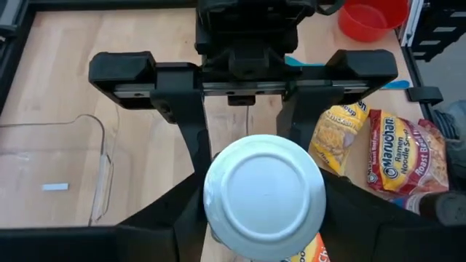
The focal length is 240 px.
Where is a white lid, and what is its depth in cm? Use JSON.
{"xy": [263, 191], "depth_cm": 8.3}
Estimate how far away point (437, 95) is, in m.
0.400
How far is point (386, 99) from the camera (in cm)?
40.8
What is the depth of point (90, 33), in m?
0.455
